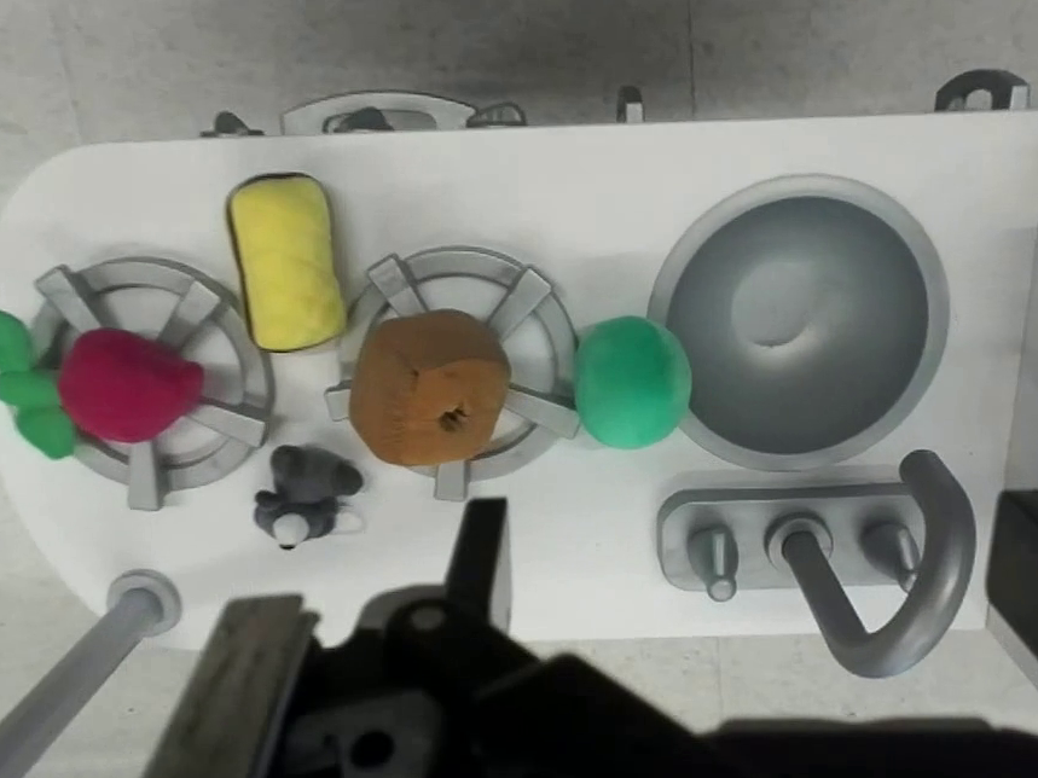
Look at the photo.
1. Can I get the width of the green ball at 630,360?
2.4 in
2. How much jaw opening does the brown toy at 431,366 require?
2.9 in
